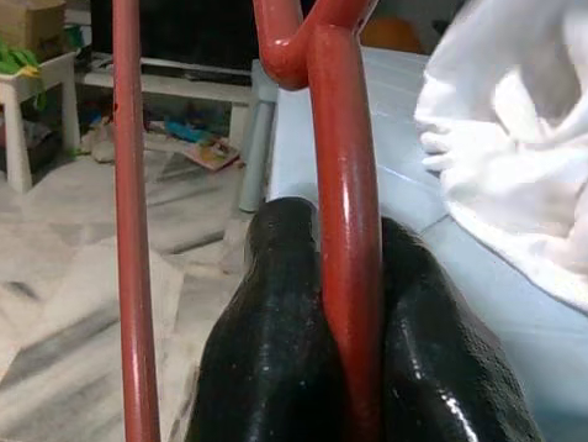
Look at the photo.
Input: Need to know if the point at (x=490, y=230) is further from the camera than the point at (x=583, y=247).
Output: Yes.
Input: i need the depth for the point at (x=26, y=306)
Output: 115 cm.
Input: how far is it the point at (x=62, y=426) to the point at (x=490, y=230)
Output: 93 cm.
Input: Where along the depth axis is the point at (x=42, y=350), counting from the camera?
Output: 105 cm.
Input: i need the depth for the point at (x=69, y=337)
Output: 109 cm.
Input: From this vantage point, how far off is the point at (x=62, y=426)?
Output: 92 cm.
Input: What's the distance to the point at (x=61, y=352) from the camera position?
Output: 105 cm.
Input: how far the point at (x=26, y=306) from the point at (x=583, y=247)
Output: 121 cm.
